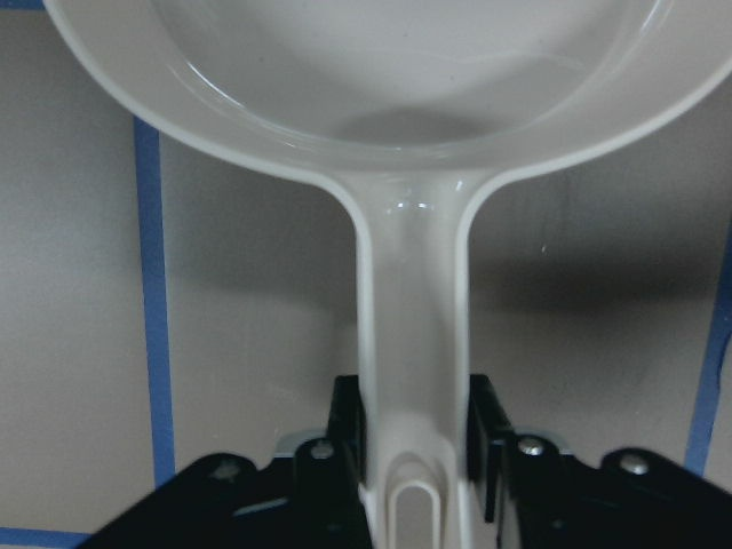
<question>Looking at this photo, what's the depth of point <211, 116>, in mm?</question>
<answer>179 mm</answer>
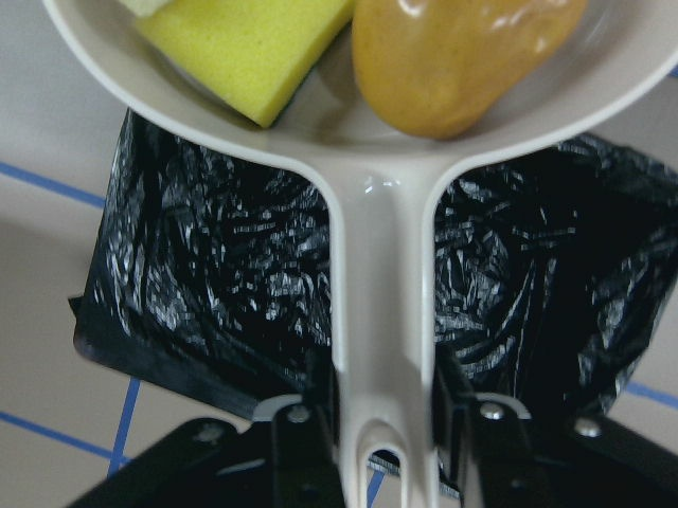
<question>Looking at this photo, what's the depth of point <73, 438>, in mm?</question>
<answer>462 mm</answer>
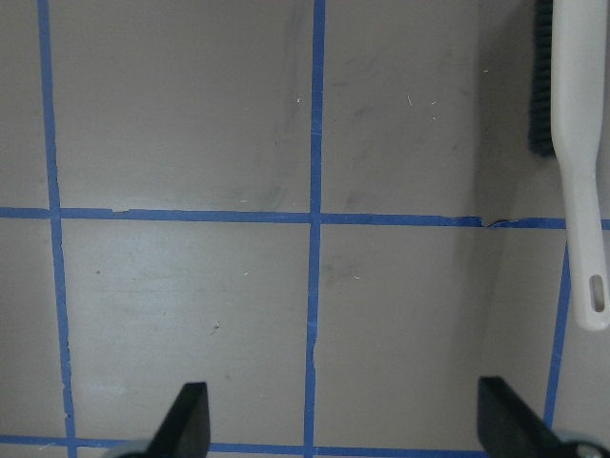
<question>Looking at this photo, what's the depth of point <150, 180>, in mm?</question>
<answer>408 mm</answer>
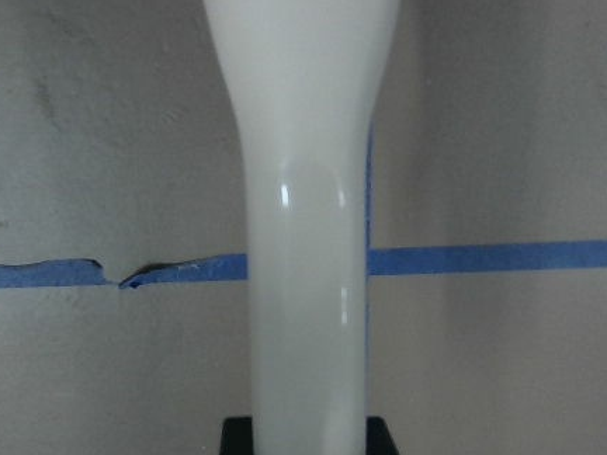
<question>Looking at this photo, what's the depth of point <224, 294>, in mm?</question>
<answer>220 mm</answer>
